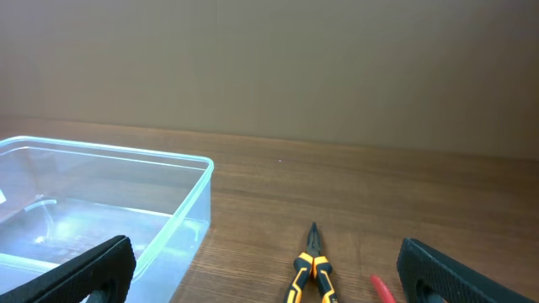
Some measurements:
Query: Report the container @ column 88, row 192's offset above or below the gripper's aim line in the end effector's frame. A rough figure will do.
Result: 15 cm down.
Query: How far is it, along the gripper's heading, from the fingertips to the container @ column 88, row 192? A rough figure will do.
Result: About 26 cm.
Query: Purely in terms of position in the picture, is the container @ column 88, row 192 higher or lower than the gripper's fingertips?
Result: Higher.
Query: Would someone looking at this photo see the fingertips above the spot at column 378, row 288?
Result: Yes.
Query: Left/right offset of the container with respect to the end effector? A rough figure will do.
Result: 26 cm left.
